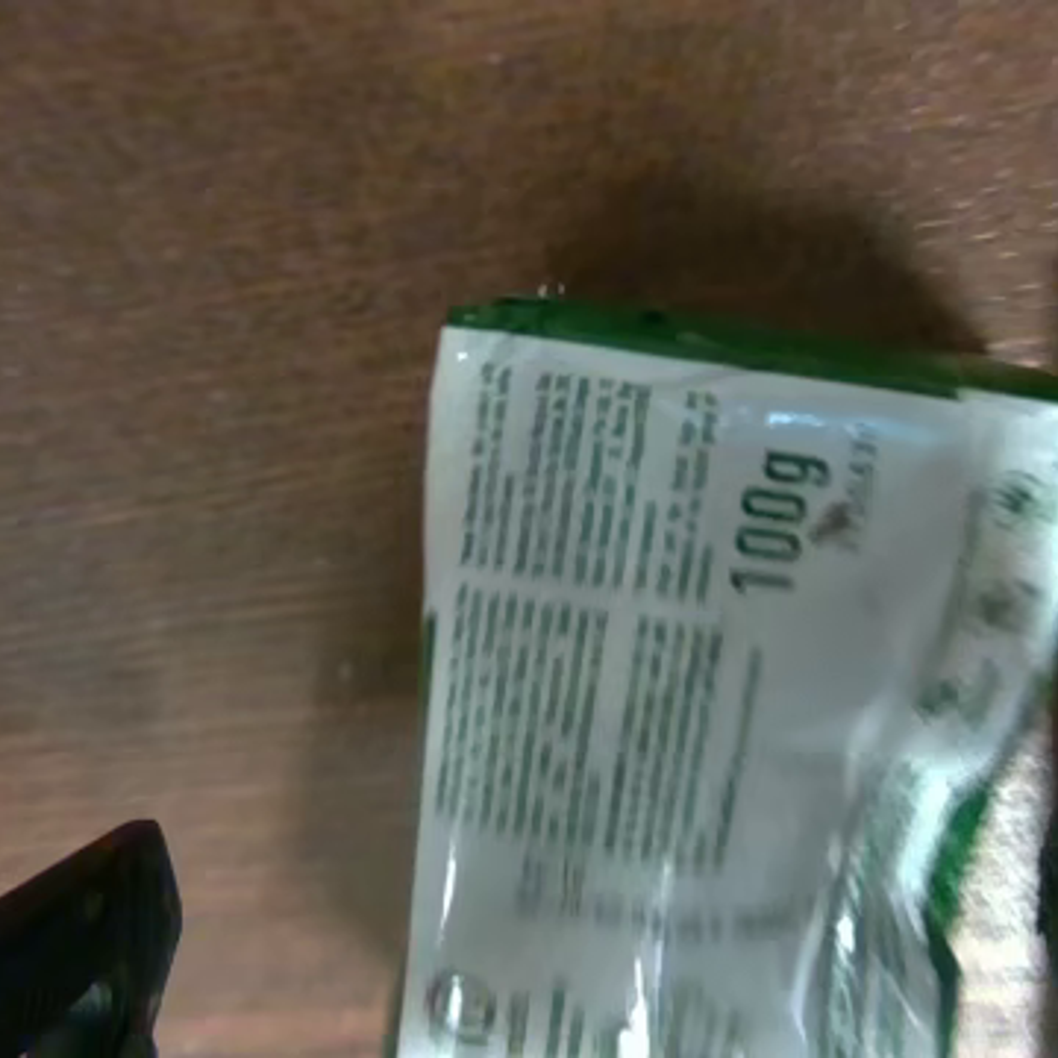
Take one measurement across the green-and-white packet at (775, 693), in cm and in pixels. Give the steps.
Physical size ≈ 5.0 cm
Opposite edges: (428, 676), (1030, 707)
Size in pixels = √((1030 − 428)² + (707 − 676)²) = 603 px
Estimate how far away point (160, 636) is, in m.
0.110
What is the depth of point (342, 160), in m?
0.097
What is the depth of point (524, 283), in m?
0.099
